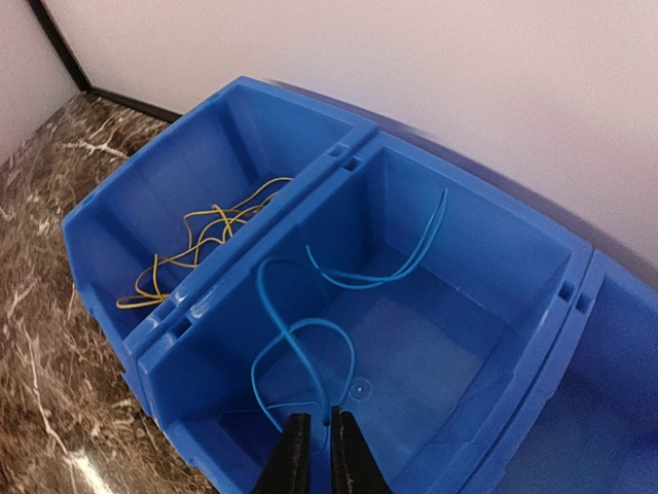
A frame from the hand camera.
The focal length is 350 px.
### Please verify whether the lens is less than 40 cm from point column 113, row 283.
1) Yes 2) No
1) Yes

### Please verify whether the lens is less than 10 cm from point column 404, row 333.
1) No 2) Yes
1) No

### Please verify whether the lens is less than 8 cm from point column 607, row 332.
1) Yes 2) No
2) No

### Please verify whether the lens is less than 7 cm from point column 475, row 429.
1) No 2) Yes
1) No

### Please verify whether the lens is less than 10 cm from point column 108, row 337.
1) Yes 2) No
2) No

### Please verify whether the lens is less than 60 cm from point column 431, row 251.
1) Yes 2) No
1) Yes

